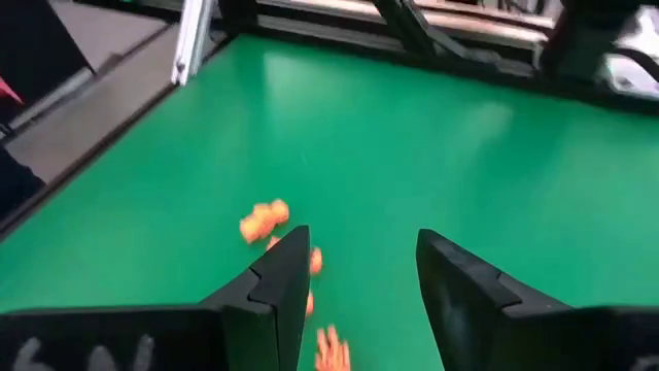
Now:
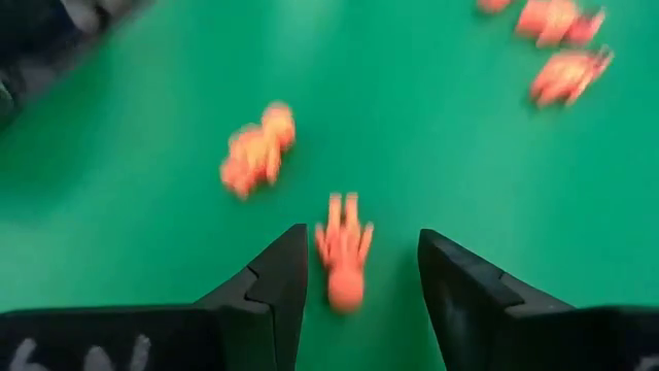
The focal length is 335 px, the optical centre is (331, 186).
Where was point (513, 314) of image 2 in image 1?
on the gripper
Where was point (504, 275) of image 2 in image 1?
on the gripper
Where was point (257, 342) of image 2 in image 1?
on the gripper
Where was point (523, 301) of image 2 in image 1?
on the gripper
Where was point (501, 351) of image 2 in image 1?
on the gripper
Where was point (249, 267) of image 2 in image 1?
on the gripper
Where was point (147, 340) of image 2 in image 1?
on the gripper
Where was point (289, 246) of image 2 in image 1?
on the gripper
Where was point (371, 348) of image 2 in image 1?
out of view
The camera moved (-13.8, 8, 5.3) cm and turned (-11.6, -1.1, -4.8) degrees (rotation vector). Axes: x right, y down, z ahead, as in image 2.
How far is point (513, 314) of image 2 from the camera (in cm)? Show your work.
Same point in image 1: it moves with the camera, so can't triangulate
Estimated depth ≈ 5.7 cm
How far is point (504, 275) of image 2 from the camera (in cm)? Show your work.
Same point in image 1: it moves with the camera, so can't triangulate
Estimated depth ≈ 7.2 cm
